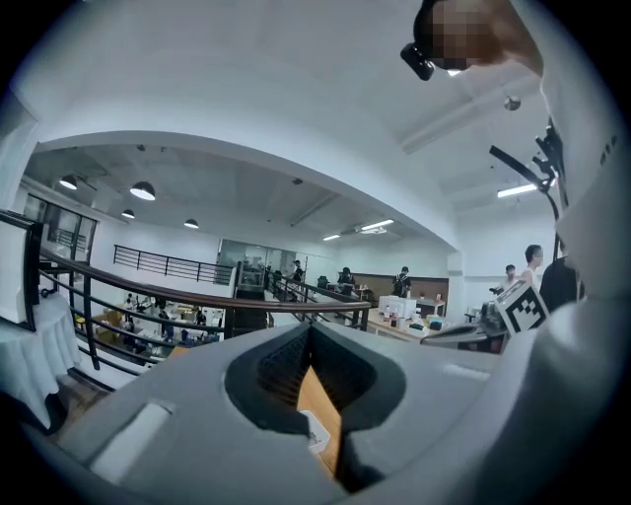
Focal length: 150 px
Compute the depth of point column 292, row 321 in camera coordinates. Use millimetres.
Somewhere near 3256 millimetres.

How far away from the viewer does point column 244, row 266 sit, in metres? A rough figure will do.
Depth: 6.01 metres.

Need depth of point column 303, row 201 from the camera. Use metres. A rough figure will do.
That's 4.87 metres.

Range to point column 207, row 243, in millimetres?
Approximately 5319 millimetres.

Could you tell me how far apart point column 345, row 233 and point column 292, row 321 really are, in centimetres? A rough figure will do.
That's roughly 362 centimetres.

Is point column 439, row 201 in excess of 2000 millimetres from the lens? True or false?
true

